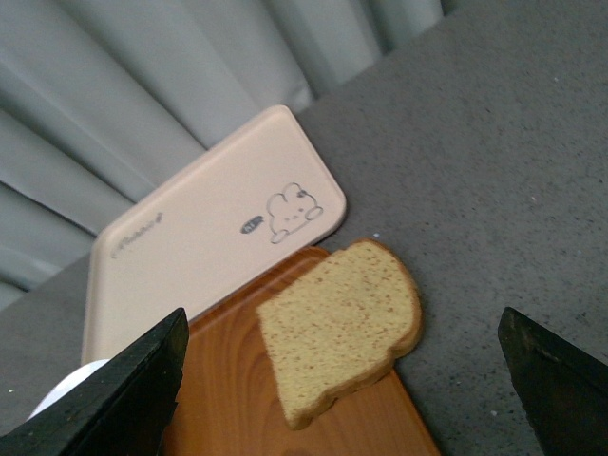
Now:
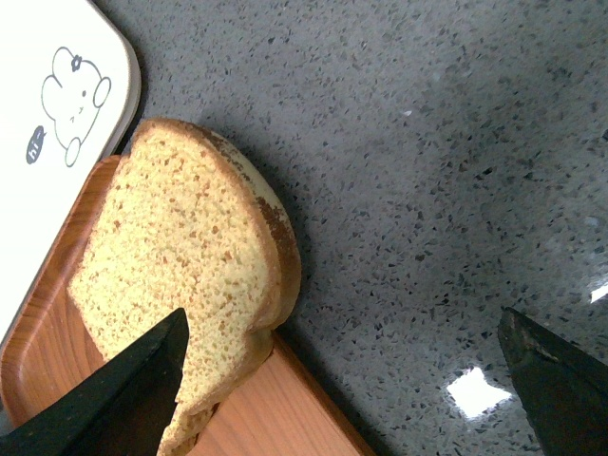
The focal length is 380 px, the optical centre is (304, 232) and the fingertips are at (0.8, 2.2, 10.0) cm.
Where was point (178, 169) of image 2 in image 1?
[374, 264]
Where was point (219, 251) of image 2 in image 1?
[386, 306]
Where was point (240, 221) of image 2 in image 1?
[404, 295]
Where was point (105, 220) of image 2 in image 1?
[311, 276]
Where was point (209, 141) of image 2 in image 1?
[397, 256]
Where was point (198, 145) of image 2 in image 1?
[391, 257]
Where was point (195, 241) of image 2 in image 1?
[372, 299]
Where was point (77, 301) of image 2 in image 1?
[261, 316]
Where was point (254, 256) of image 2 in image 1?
[407, 312]
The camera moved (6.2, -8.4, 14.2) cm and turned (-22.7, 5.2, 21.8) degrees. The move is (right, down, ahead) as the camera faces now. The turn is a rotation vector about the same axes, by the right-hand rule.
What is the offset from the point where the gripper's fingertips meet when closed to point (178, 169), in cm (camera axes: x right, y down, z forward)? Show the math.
In image 1: (374, 264)
Lens distortion: small
Without the rotation = (374, 264) rotated by (22.7, -5.2, -21.8) degrees = (320, 90)
Disparity in x = 320 - 178 = 142 px
Pixels from centre = 320 - 304 = 16 px
Depth = (focal length × move right - pixels from centre × move ahead) / disparity = (380 × 6.2 - 16 × 14.2) / 142 = (2356 - 227.2) / 142 = 2128.8 / 142 = 15.0 cm
Right of the camera = (x - centre x) × depth / focal length = (178 - 304) × 15.0 / 380 = -5.0 cm
Down from the camera = (y - centre y) × depth / focal length = (169 - 232) × 15.0 / 380 = -2.5 cm
Offset = (right, down, depth) - fingertips = (-5.0, -2.5, 15.0) - (0.8, 2.2, 10.0) = (-5.8, -4.7, 5.0) cm
Would the fingertips close on that exact spot? no
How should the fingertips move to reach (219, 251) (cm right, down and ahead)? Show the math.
In image 1: (386, 306)
Lens distortion: small
Without the rotation = (386, 306) rotated by (22.7, -5.2, -21.8) degrees = (345, 127)
Disparity in x = 345 - 219 = 126 px
Pixels from centre = 345 - 304 = 41 px
Depth = (focal length × move right - pixels from centre × move ahead) / disparity = (380 × 6.2 - 41 × 14.2) / 126 = (2356 - 582.2) / 126 = 1773.8 / 126 = 14.1 cm
Right of the camera = (x - centre x) × depth / focal length = (219 - 304) × 14.1 / 380 = -3.2 cm
Down from the camera = (y - centre y) × depth / focal length = (251 - 232) × 14.1 / 380 = 0.7 cm
Offset = (right, down, depth) - fingertips = (-3.2, 0.7, 14.1) - (0.8, 2.2, 10.0) = (-4.0, -1.5, 4.1) cm
Would the fingertips close on that exact spot? no
